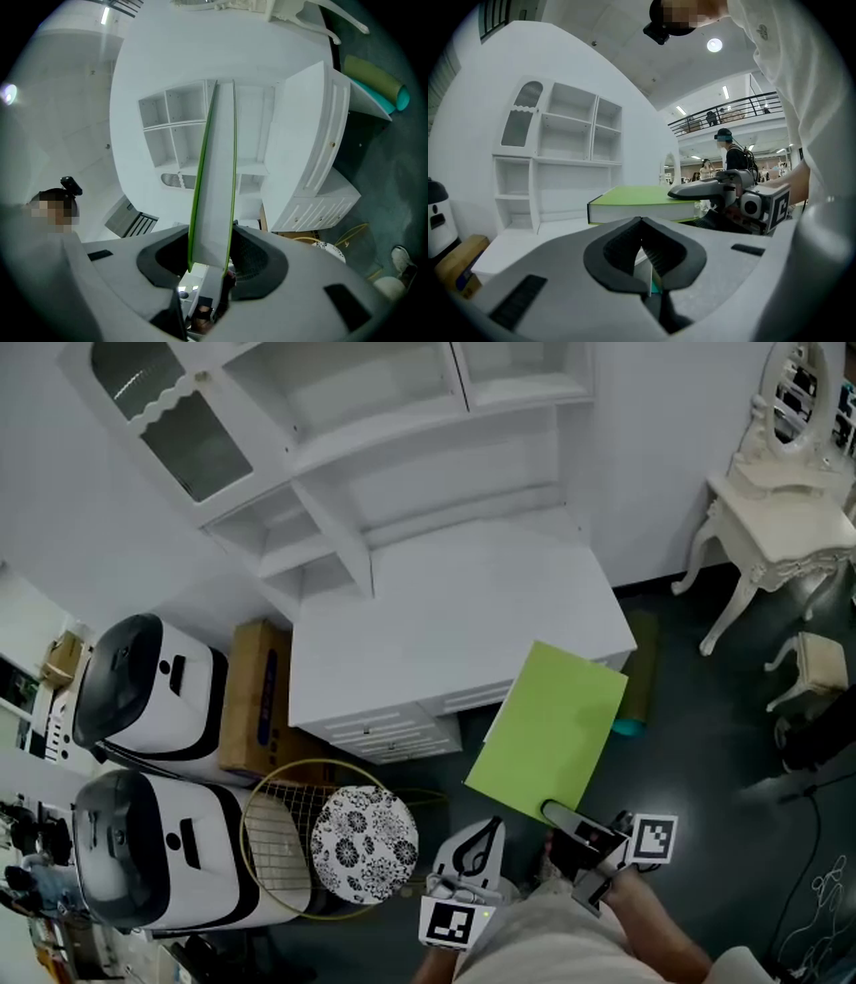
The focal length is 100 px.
distance camera to the surface at <613, 240> - 6 cm
real distance the surface at <651, 107> to the surface at <693, 197> - 211 cm
the surface at <693, 197> depth estimate - 13 cm
line length the surface at <574, 93> to the surface at <631, 128> - 80 cm
camera distance the surface at <631, 128> minus the surface at <718, 178> - 119 cm
